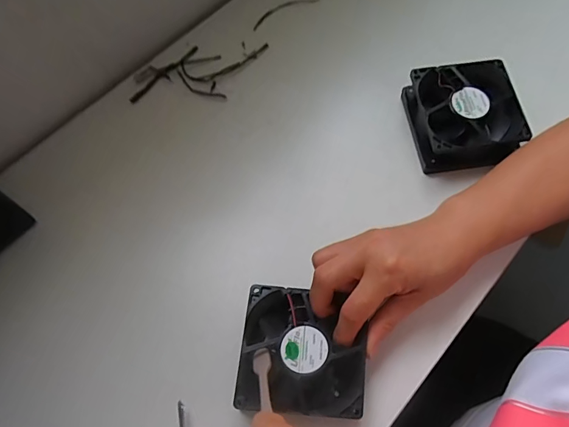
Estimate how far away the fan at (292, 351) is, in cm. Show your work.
Edges: (240, 352), (365, 352)
True size ≈ 9.7 cm
Size in the image = 365 - 240 = 125 px
Focal length ≈ 410 px
Depth = focal length × true size / size in the image = 410 × 9.7 / 125 = 31.8 cm
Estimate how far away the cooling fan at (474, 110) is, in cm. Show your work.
Edges: (408, 123), (522, 108)
True size ≈ 11.1 cm
Size in the image = √((522 - 408)² + (123 - 108)²) = 115 px
Depth = focal length × true size / size in the image = 410 × 11.1 / 115 = 39.6 cm
